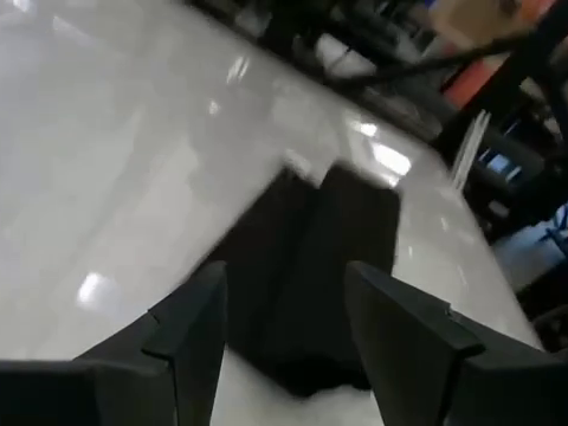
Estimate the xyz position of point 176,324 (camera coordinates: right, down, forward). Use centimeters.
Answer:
(-1.9, 2.0, 6.7)

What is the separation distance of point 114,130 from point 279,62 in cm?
42.9

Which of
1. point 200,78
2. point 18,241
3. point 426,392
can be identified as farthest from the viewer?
point 200,78

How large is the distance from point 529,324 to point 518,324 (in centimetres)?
1.7

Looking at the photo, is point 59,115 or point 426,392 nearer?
point 426,392

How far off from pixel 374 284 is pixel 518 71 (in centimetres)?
72.5

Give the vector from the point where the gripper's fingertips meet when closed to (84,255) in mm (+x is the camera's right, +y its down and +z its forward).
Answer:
(-109, 3, 90)

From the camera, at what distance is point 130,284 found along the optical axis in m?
0.20

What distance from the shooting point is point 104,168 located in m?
0.26

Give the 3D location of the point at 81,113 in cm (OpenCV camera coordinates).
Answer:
(-15.9, -7.8, 28.6)

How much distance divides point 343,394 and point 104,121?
0.26m

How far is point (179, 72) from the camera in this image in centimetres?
42.9

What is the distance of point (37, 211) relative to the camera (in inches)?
8.05

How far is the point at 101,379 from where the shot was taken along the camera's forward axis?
3.6 cm

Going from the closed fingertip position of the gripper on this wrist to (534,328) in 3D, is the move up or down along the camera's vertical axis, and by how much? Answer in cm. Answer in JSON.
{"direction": "down", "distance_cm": 9.5}

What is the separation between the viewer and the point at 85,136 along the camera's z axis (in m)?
0.27

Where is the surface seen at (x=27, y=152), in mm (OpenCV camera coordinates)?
(-166, -40, 234)

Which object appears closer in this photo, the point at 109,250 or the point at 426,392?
the point at 426,392

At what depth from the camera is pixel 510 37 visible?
2.122ft

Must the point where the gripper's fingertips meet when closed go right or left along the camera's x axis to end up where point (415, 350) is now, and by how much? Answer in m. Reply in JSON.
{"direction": "right", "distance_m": 0.023}

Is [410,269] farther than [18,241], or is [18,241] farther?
[410,269]

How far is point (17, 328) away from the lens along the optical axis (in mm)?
157

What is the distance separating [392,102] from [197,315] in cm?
78.5

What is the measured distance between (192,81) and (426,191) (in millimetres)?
354

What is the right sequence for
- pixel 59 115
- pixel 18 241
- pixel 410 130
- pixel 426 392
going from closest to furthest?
1. pixel 426 392
2. pixel 18 241
3. pixel 59 115
4. pixel 410 130

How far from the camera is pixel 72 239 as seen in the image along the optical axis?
20.3cm

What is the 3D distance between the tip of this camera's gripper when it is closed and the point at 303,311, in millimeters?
150
